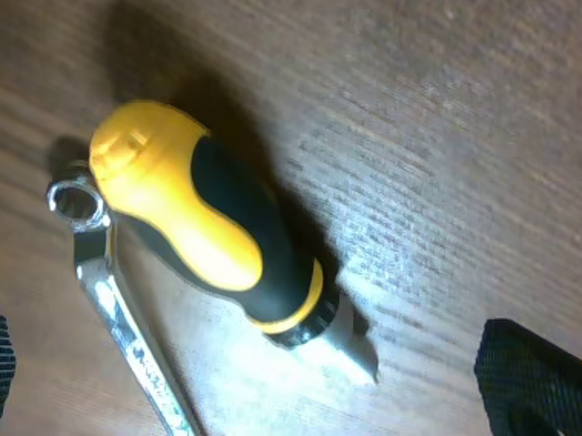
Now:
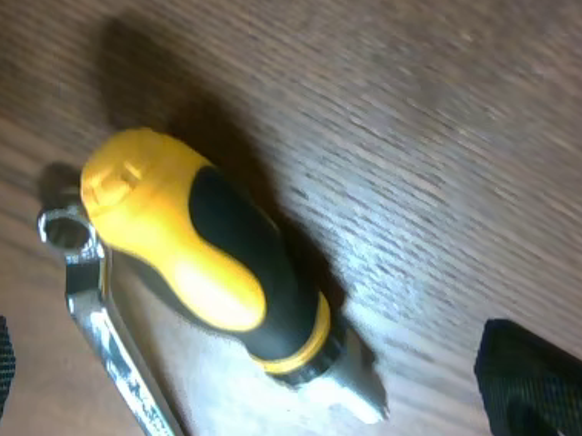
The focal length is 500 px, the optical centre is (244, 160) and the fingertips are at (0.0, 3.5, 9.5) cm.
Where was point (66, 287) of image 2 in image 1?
[75, 256]
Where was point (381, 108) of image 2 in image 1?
[370, 82]
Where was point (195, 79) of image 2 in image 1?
[196, 55]
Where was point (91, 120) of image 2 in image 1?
[97, 96]
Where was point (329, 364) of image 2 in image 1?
[324, 327]
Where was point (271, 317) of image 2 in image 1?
[267, 279]
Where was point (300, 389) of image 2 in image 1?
[295, 349]
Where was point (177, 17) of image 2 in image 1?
out of view
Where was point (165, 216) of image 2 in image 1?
[169, 181]
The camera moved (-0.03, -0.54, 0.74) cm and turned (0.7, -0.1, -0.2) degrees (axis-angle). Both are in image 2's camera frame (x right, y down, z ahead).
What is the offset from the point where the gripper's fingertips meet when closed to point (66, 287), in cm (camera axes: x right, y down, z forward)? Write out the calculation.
In image 1: (75, 256)
Lens distortion: small
Corrected for the turn = (75, 256) rotated by (-0.7, 0.1, 0.2) degrees = (75, 262)
Shift in y = 262 - 287 = -25 px
Pixels from centre = 262 - 160 = 102 px
Depth = (focal length * move down - pixels from centre * move ahead) / shift = (500 * (-0.54) - 102 * 0.74) / (-25) = (-270 - 75.48) / (-25) = -345.48 / (-25) = 13.8 cm
Right of the camera = (x - centre x) * depth / focal length = (66 - 244) * 13.8 / 500 = -4.9 cm
Down from the camera = (y - centre y) * depth / focal length = (287 - 160) * 13.8 / 500 = 3.5 cm
From the fingertips = (right, down, depth) - fingertips = (-4.9, 3.5, 13.8) - (0.0, 3.5, 9.5) = (-4.9, 0.0, 4.3) cm
Between the fingers? no
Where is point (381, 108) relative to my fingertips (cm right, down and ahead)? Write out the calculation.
In image 1: (370, 82)
Lens distortion: small
Corrected for the turn = (370, 82) rotated by (-0.7, 0.1, 0.2) degrees = (371, 89)
Shift in y = 89 - 108 = -19 px
Pixels from centre = 89 - 160 = -71 px
Depth = (focal length * move down - pixels from centre * move ahead) / shift = (500 * (-0.54) - (-71) * 0.74) / (-19) = (-270 - (-52.54)) / (-19) = -217.46 / (-19) = 11.4 cm
Right of the camera = (x - centre x) * depth / focal length = (381 - 244) * 11.4 / 500 = 3.1 cm
Down from the camera = (y - centre y) * depth / focal length = (108 - 160) * 11.4 / 500 = -1.2 cm
From the fingertips = (right, down, depth) - fingertips = (3.1, -1.2, 11.4) - (0.0, 3.5, 9.5) = (3.1, -4.7, 1.9) cm
Between the fingers? no
